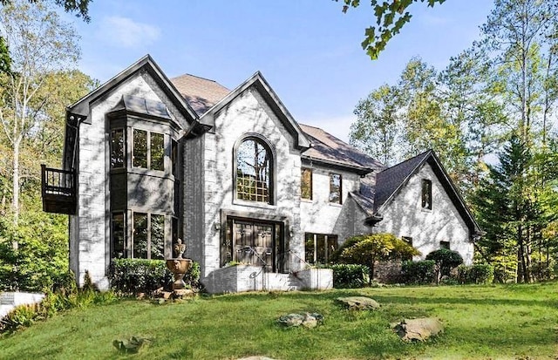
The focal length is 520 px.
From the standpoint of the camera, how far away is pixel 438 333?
10633mm

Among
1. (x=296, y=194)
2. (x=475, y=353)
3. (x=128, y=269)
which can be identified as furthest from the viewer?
(x=296, y=194)

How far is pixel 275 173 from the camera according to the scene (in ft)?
68.0

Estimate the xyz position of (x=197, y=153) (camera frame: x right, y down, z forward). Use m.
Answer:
(-3.00, -0.96, 19.27)

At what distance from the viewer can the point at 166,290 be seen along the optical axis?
17.2 m

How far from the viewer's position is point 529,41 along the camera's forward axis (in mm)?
30984

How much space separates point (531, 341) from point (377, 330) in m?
2.97

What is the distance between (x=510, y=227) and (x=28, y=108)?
28.1 m

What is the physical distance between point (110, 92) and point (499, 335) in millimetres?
14115

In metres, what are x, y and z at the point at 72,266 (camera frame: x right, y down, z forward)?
(-7.38, 3.09, 18.75)

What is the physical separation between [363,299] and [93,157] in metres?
10.0

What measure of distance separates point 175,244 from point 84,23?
8651mm

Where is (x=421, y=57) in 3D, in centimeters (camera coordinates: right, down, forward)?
(1073, -925, 3944)

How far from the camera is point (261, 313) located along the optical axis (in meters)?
12.8

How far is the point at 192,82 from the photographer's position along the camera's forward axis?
76.2ft

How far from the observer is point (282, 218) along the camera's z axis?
20.6 meters

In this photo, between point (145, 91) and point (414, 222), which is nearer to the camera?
point (145, 91)

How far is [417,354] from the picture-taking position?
379 inches

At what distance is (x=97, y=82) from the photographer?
38.7m

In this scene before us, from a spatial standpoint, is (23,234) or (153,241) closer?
(153,241)

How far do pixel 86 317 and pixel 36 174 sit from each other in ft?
60.7

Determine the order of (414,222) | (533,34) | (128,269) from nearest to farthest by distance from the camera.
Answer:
(128,269)
(414,222)
(533,34)

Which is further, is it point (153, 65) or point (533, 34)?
point (533, 34)
